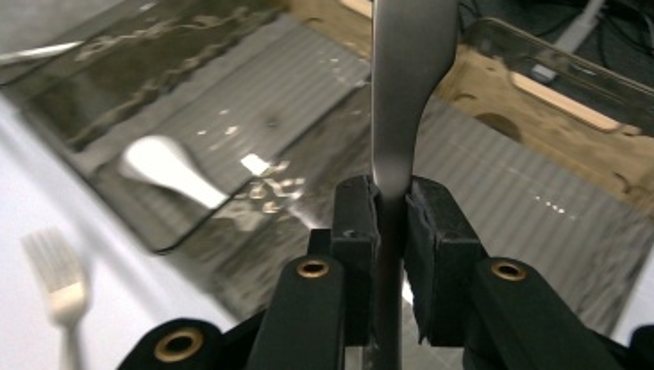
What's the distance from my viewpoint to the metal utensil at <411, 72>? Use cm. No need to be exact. approx. 9 cm
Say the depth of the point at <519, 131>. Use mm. approx. 307 mm
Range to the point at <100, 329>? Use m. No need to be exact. approx. 0.25 m
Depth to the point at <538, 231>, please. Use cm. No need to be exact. approx. 26 cm
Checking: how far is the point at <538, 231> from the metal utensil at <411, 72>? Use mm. approx. 226 mm
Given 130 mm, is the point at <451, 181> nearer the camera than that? no
